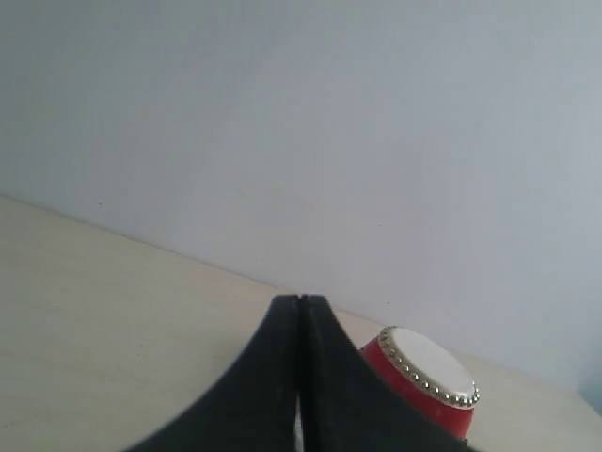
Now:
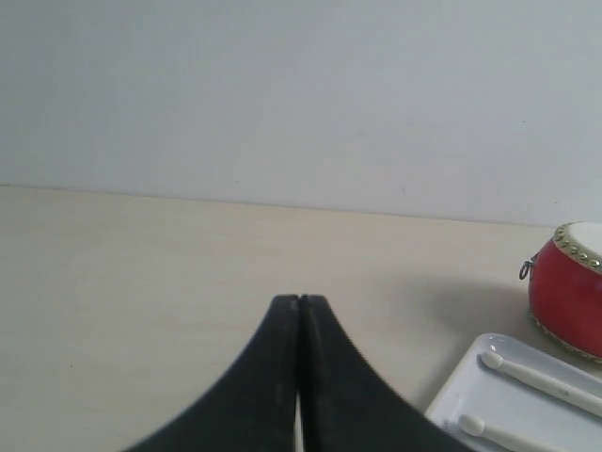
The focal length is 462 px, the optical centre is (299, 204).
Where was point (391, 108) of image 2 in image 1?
[273, 183]
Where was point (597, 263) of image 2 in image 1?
[407, 369]
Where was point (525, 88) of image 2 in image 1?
[385, 200]
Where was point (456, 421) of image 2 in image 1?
out of view
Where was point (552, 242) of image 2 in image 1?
[377, 341]
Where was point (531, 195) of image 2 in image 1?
[371, 293]
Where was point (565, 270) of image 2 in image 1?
[382, 370]
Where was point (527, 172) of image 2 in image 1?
[371, 272]
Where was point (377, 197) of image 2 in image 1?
[238, 261]
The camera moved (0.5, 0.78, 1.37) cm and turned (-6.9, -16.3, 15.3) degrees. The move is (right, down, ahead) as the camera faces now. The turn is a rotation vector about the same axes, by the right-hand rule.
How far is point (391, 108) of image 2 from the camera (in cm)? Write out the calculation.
Match in image 1: (273, 183)
Lens distortion: small
Corrected for the turn = (273, 183) rotated by (6.9, 16.3, -15.3) degrees = (393, 116)
Shift in y = 116 - 108 = 8 px, too small to triangulate
Depth ≈ 63.3 cm
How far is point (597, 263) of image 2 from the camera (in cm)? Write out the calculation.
Match in image 1: (407, 369)
Lens distortion: small
Corrected for the turn = (407, 369) rotated by (6.9, 16.3, -15.3) degrees = (590, 270)
Shift in x = 590 - 597 = -7 px, too small to triangulate
Depth ≈ 42.9 cm
